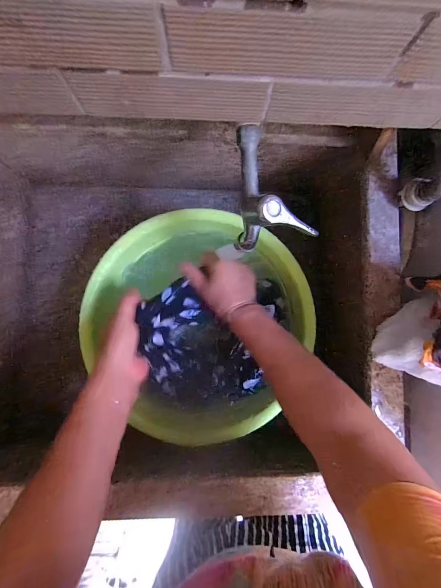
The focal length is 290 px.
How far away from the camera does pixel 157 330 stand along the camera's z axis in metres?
0.397

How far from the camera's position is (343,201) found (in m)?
0.392

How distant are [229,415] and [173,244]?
0.290 metres

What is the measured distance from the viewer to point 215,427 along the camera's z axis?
45.6 centimetres

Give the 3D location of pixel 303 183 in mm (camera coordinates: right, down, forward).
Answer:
(121, -160, 423)

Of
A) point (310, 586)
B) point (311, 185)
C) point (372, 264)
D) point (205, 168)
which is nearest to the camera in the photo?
point (310, 586)

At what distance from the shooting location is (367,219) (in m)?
0.372

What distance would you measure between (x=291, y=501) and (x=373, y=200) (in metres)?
0.383

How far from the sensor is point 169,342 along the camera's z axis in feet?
1.410

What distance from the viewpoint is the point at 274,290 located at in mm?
474

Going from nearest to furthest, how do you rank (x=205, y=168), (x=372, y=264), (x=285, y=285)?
(x=372, y=264), (x=285, y=285), (x=205, y=168)

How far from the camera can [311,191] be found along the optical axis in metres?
0.421

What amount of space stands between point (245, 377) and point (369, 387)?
0.190 meters

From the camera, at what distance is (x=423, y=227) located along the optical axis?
15.04 inches

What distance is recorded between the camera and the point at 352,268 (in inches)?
15.47

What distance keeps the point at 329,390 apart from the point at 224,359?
21.6 centimetres

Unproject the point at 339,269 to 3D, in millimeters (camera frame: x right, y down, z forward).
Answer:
(169, -35, 414)

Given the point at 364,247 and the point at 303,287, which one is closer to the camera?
the point at 364,247

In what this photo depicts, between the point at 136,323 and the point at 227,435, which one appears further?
the point at 227,435

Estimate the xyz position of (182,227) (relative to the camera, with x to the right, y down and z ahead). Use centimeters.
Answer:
(-6.2, -10.7, 47.4)

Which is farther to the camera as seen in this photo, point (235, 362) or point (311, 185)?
point (235, 362)

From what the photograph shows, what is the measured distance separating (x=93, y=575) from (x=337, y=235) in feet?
3.266

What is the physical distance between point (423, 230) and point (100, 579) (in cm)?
104.9
